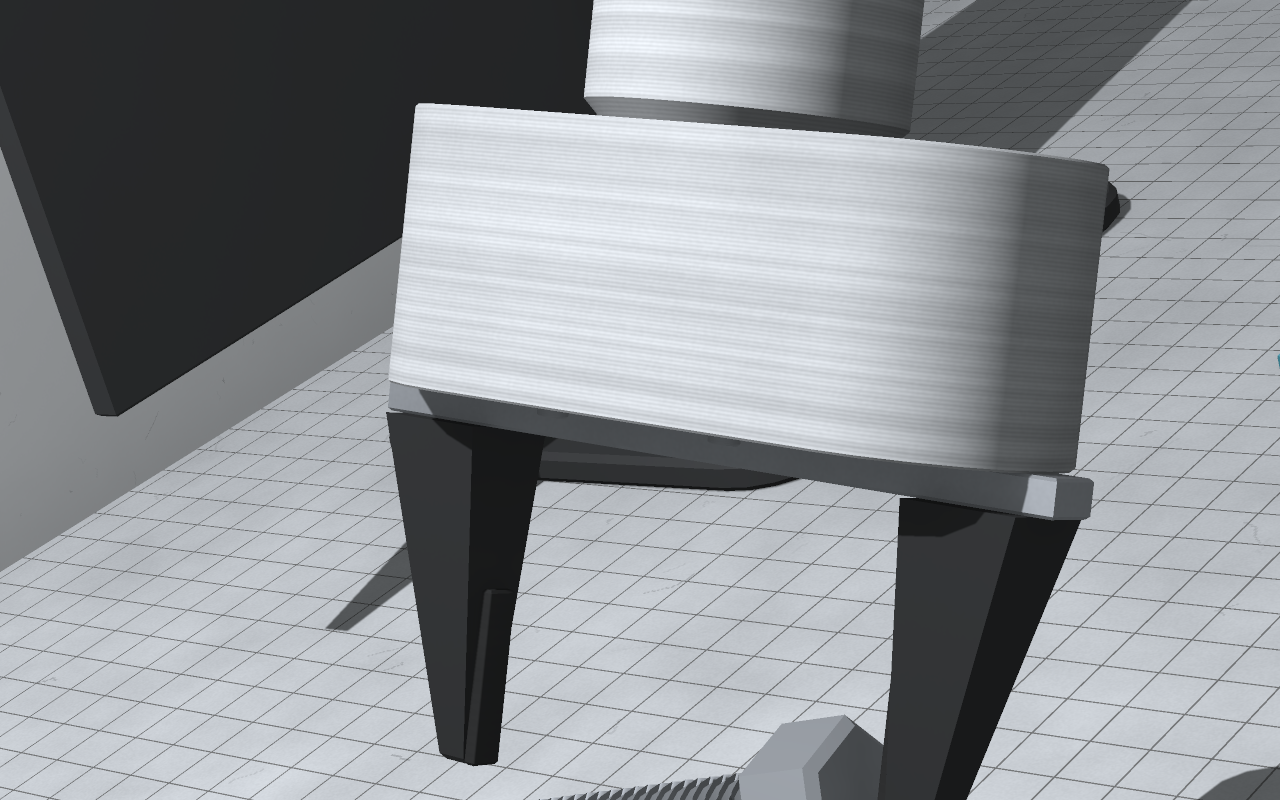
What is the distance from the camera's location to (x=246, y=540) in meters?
0.922

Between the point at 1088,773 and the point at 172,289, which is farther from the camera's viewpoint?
the point at 172,289

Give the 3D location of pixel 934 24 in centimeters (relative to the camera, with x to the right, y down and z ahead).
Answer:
(12.5, -16.0, 126.1)

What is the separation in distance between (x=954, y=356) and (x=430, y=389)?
94 millimetres

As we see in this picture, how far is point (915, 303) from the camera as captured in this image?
0.416 metres

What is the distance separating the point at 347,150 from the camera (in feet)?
2.667

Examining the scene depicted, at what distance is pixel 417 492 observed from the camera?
495 mm

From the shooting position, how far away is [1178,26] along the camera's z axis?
1.167 m

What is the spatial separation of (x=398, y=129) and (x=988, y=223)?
1.416ft

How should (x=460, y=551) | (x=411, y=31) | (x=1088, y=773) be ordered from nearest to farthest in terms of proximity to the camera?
(x=460, y=551)
(x=1088, y=773)
(x=411, y=31)

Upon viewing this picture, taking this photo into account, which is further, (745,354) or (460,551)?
(460,551)

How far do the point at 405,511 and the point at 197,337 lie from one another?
0.940 ft

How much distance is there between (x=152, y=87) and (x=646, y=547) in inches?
7.59

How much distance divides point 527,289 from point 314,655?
389 millimetres

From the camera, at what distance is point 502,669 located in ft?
1.625

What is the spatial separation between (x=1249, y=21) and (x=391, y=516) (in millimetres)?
433

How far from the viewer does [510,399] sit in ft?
1.506

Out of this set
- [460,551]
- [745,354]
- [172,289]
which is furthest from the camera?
[172,289]

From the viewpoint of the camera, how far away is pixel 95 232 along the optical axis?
0.744 meters

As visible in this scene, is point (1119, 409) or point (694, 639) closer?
point (694, 639)

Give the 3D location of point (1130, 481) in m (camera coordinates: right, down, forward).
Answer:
(0.131, 0.022, 0.795)

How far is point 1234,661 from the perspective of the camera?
2.267ft

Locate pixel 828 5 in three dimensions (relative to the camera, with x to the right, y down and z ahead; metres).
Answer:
(0.028, -0.058, 0.439)
